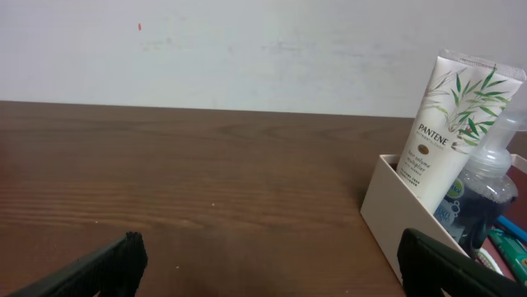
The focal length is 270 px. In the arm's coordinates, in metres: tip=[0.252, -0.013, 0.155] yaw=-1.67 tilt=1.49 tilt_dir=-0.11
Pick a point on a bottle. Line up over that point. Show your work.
Bottle: at (482, 194)
Going straight down, the gripper lands: below the picture
Gap right in the picture: about 0.219 m
Gap up in the picture: about 0.136 m
Picture right, in the arm's axes = (cos(yaw), sin(yaw)) = (cos(-1.67), sin(-1.67)) = (-0.099, -0.995)
Picture up, in the arm's axes = (-sin(yaw), cos(yaw)) = (0.995, -0.099)
Move = gap right * picture right + gap up * picture up = 0.219 * (-0.099, -0.995) + 0.136 * (0.995, -0.099) = (0.114, -0.231) m
New position = tip + move = (0.252, -0.013) + (0.114, -0.231) = (0.366, -0.244) m
Distance to move = sqrt(0.114^2 + (-0.231)^2) = 0.258 m
Lined up before the move (within 0.02 m)? 0.258 >= 0.02, so no
